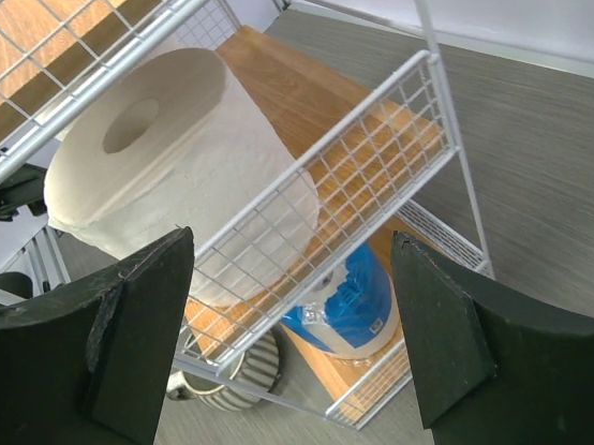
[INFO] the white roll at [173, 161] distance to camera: 17.4 centimetres.
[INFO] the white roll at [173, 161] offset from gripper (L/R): Left by 4.9 centimetres.
